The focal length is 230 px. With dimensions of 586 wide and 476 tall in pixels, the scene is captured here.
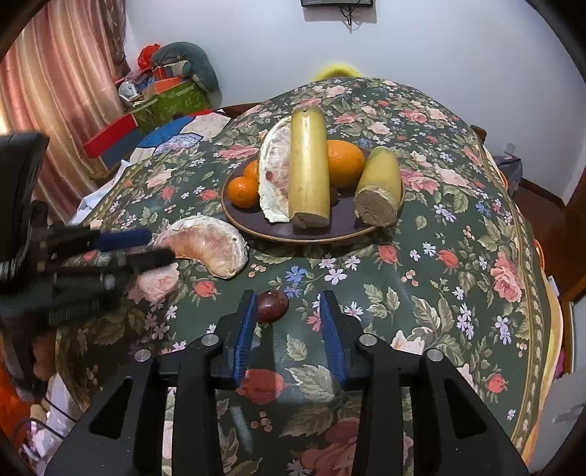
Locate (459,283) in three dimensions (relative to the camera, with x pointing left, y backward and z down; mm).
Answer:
(-145, -147, 34)

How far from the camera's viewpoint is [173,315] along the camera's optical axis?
0.156 m

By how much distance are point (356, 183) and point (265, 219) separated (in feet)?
0.324

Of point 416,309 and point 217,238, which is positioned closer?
point 416,309

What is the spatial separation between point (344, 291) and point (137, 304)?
174 mm

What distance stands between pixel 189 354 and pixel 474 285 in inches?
8.44

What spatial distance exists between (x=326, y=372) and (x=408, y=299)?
7.8 cm

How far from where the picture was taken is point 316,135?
0.176 m

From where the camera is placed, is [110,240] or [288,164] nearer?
[110,240]

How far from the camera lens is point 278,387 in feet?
0.386

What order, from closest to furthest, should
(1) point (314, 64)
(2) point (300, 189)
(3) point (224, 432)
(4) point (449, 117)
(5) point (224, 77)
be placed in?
(3) point (224, 432) < (2) point (300, 189) < (4) point (449, 117) < (1) point (314, 64) < (5) point (224, 77)

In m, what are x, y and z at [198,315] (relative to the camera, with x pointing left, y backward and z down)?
(0.066, -0.157, 0.055)

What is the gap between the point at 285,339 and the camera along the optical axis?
5.49 inches

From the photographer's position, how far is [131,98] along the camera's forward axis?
114.2cm

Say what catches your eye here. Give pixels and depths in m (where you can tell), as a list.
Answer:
- curtain [55,92]
- brown plate [311,240]: 0.169 m
- loose pomelo wedge [209,245]: 0.191 m
- small dark red fruit [271,306]: 0.146 m

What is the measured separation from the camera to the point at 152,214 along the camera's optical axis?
0.794 ft

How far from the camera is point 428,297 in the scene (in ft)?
0.469

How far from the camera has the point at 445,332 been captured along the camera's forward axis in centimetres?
12.3
